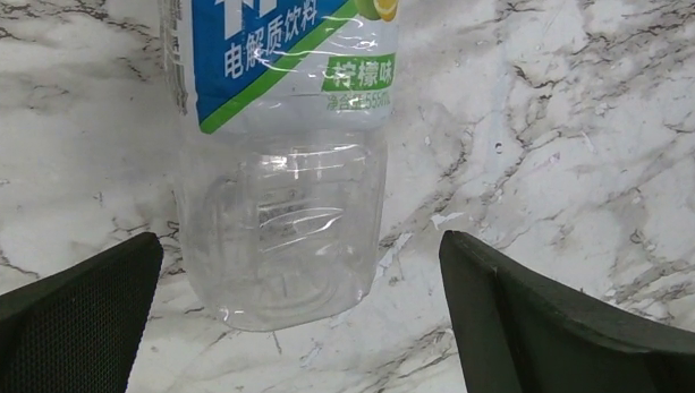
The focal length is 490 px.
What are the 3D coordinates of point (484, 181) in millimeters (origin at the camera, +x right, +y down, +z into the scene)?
(67, -7, 245)

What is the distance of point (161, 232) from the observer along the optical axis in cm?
19.5

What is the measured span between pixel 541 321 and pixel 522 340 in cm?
1.0

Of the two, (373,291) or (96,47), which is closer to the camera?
(96,47)

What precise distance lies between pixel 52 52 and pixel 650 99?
0.908ft

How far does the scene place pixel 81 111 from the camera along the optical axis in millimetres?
165

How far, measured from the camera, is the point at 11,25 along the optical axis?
146mm

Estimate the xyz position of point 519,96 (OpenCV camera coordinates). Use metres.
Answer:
(0.080, -0.046, 0.230)

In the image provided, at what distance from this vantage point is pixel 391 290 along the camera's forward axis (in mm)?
255

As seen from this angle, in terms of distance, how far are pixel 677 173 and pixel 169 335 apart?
0.295 metres

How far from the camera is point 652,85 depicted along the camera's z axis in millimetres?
259

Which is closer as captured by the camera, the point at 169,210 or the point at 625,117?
the point at 169,210

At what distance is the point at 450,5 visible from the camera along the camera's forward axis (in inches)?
7.80

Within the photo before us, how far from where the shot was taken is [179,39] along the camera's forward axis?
10.9 centimetres

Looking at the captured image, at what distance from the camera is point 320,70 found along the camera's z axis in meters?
0.121

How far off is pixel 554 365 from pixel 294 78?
0.082 metres

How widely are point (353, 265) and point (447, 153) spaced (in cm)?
6.9

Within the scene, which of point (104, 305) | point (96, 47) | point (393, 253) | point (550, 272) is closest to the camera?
point (104, 305)

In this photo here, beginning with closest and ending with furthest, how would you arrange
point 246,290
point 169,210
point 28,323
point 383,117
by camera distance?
point 28,323 → point 383,117 → point 169,210 → point 246,290

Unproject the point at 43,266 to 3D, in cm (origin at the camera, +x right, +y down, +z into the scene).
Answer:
(-11.7, 2.7, 18.3)

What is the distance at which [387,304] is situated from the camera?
258 millimetres

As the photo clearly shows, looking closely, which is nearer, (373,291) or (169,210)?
(169,210)

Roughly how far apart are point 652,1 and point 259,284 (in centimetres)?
22.7
